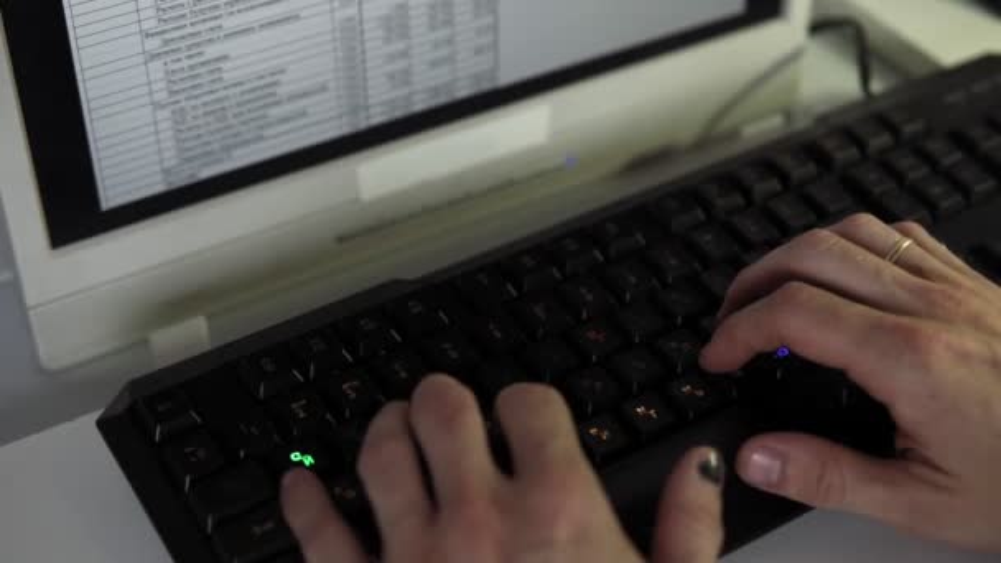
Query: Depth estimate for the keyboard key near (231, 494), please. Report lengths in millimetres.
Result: 672 millimetres
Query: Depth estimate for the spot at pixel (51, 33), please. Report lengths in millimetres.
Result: 679 millimetres
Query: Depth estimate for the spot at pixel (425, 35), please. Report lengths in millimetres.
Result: 774 millimetres
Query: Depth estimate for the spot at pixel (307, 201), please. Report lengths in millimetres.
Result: 781 millimetres
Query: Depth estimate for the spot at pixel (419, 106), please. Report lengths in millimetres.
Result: 794 millimetres
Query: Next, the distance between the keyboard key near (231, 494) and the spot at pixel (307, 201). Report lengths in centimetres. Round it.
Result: 15 centimetres
